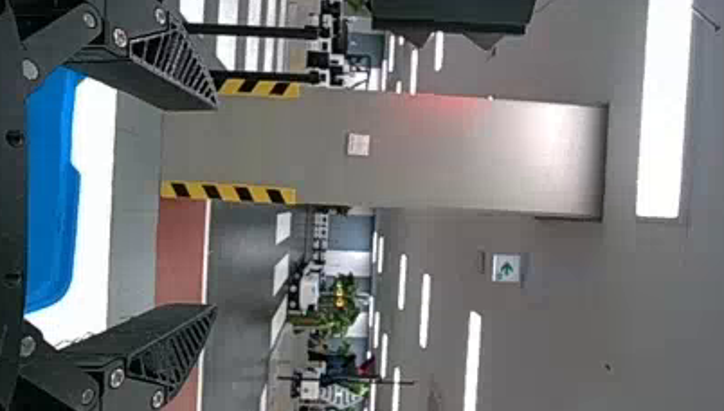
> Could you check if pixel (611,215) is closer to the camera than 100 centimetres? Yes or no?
No
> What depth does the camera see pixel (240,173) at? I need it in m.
About 2.271 metres
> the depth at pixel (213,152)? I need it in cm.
About 226.4 centimetres
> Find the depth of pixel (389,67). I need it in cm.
About 948.1 centimetres
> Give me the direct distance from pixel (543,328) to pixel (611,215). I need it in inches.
About 44.2 inches
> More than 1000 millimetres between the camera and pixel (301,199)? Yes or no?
Yes
